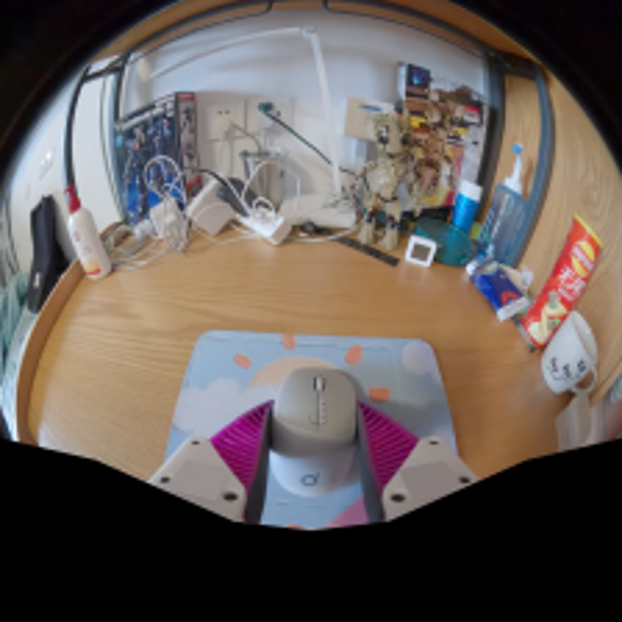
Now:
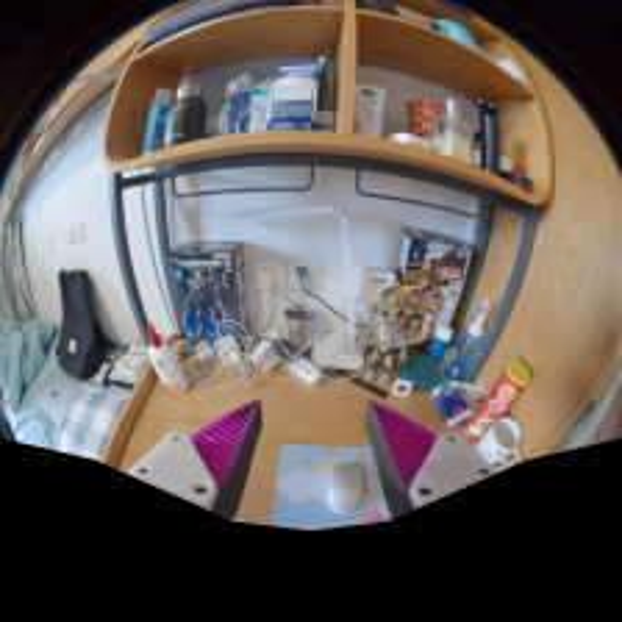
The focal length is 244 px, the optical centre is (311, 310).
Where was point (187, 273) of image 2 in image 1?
[127, 134]
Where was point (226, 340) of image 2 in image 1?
[164, 203]
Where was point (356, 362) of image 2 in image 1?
[345, 219]
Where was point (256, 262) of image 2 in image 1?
[209, 108]
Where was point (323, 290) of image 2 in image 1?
[295, 127]
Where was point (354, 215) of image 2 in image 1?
[331, 48]
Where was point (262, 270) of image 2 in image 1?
[216, 115]
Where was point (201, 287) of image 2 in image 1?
[140, 145]
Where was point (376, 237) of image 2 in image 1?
[363, 70]
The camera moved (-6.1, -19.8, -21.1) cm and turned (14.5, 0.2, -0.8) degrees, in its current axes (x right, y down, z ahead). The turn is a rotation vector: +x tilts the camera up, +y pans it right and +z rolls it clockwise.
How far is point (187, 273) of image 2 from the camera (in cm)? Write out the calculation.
In image 1: (127, 134)
Lens distortion: too large to triangulate
Depth by eye ≈ 56.8 cm
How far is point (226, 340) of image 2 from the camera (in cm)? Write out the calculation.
In image 1: (164, 203)
Lens distortion: too large to triangulate
Depth by eye ≈ 64.1 cm
